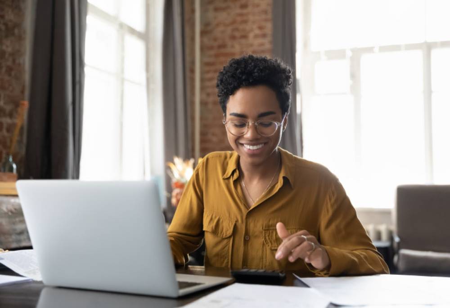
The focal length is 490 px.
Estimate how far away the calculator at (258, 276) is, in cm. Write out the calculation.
Opposite edges: (231, 275), (286, 277)
Real size: about 13.3 cm
Apparent size = sqrt((286 - 231)^2 + (277 - 275)^2) = 55 px
Depth = focal length * real size / apparent size = 490 * 13.3 / 55 = 118.5 cm
